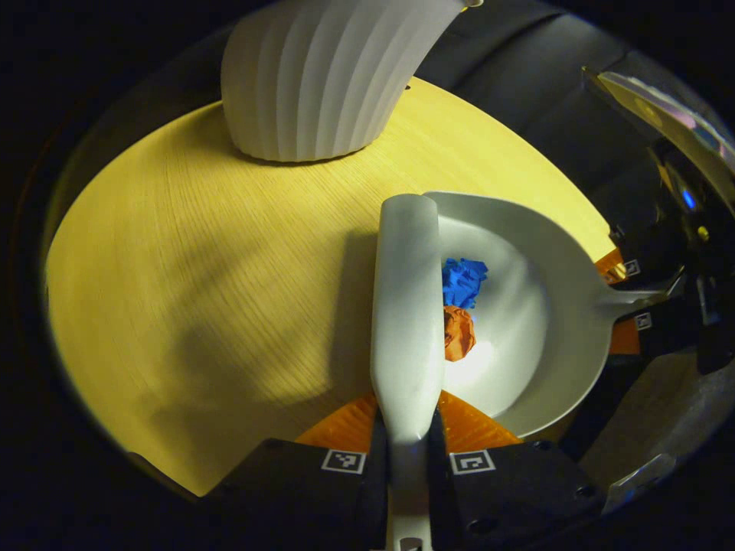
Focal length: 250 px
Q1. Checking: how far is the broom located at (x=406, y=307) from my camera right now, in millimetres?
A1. 112

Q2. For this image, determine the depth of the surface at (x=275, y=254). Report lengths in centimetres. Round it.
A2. 17

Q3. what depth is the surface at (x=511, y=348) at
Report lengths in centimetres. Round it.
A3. 16

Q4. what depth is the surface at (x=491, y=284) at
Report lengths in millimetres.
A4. 171

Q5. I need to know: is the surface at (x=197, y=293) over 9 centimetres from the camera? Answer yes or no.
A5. Yes

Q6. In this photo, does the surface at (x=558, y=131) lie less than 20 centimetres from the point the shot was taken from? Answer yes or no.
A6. No

